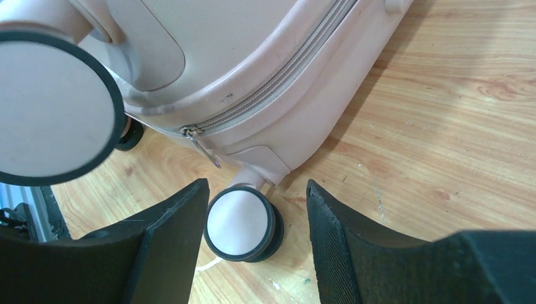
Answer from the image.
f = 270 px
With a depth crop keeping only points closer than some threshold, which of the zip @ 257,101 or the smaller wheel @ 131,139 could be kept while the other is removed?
The zip
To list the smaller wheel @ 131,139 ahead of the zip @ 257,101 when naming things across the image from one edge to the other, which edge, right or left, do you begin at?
Left
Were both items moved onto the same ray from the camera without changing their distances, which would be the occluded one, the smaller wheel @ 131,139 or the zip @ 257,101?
The smaller wheel
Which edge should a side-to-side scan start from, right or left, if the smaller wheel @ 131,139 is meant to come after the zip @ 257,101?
Right
